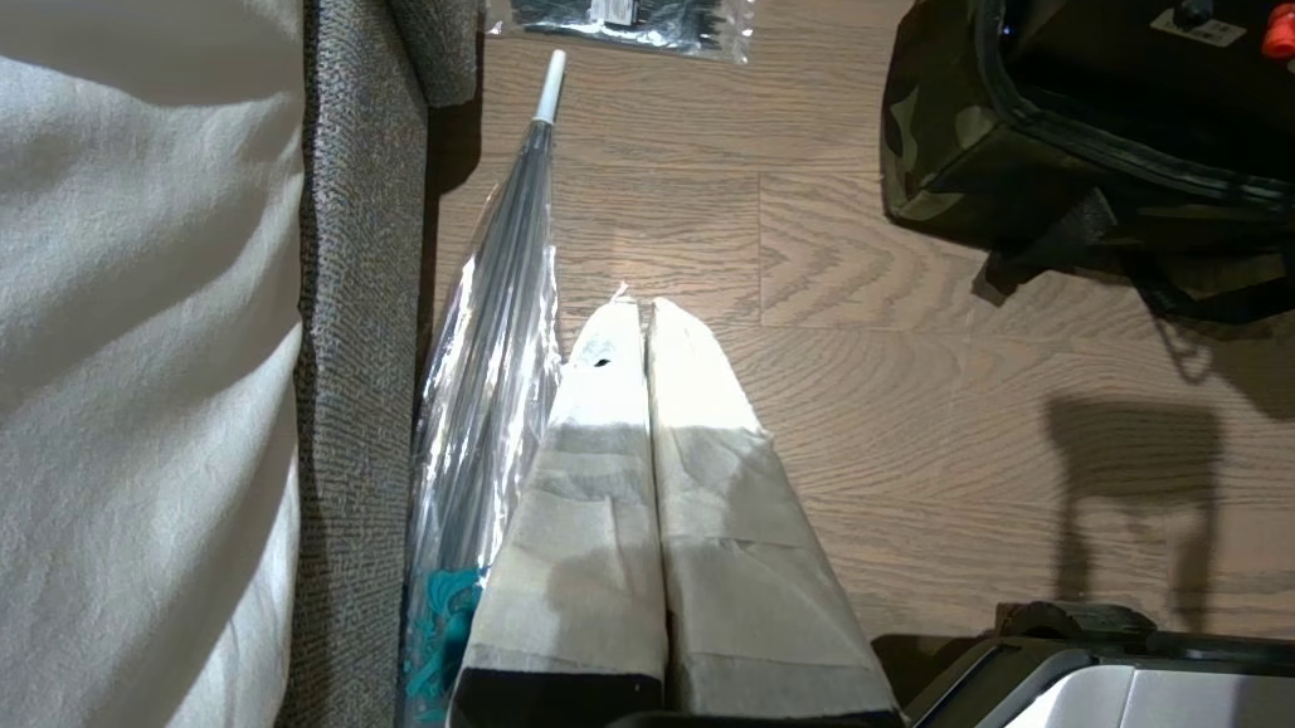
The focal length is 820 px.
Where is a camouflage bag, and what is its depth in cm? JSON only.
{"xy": [1012, 181], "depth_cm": 55.5}
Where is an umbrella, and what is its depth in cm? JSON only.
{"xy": [492, 360], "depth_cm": 62.3}
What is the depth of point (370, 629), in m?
0.438
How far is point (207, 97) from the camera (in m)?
0.249
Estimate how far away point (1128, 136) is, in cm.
50.6
